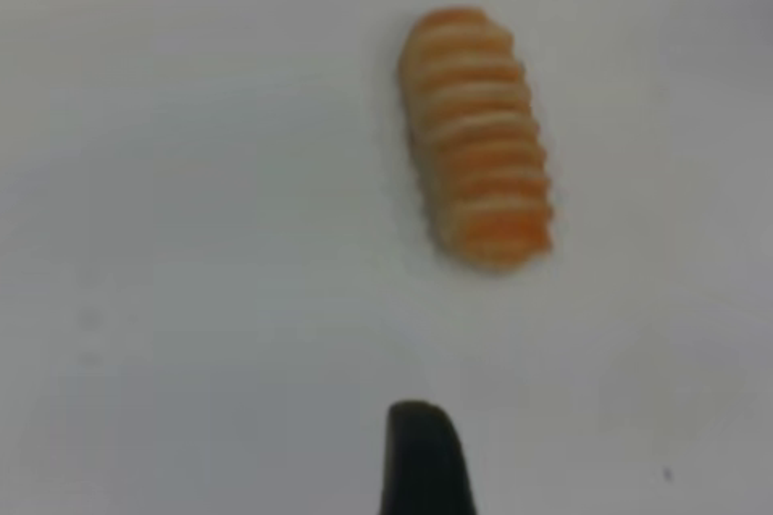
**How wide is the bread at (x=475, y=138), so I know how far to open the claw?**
0.06m

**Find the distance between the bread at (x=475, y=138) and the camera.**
0.49m

